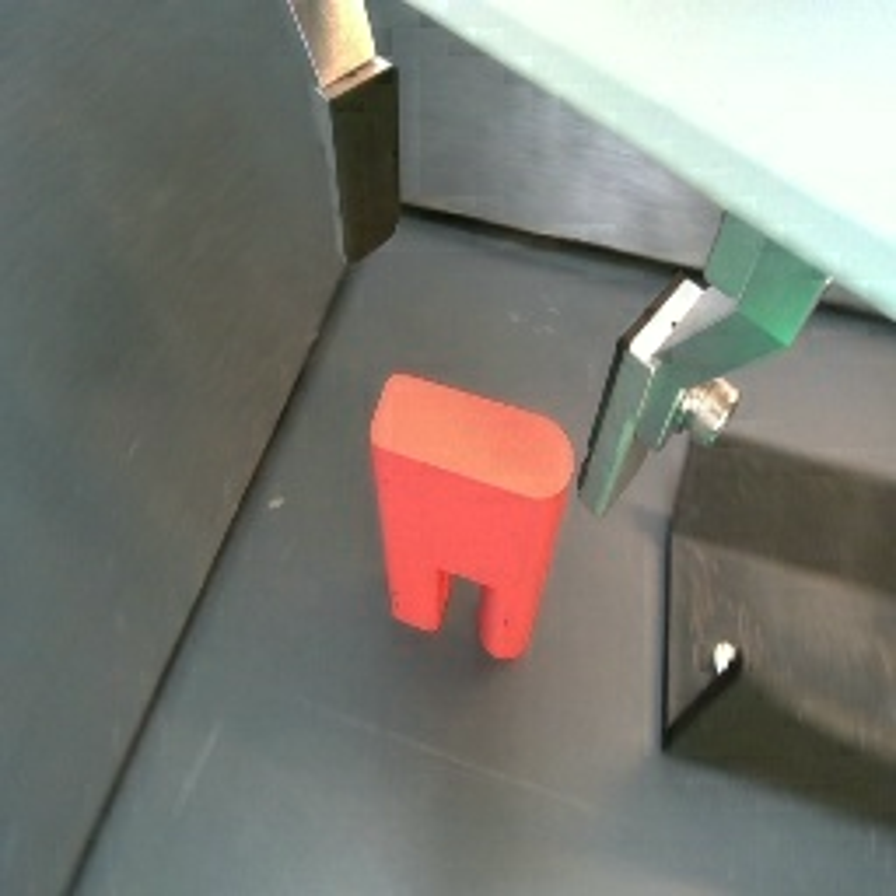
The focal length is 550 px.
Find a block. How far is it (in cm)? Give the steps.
Position in the image: (467, 509)
Edge pixels: (376, 495), (555, 544)
Size in the image = √((555 - 376)² + (544 - 495)²) = 186 px
Real size ≈ 6.1 cm
Depth = focal length × real size / size in the image = 550 × 6.1 / 186 = 18.0 cm
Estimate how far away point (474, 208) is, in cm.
36.4
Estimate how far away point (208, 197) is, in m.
0.281
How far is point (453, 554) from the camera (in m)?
0.197
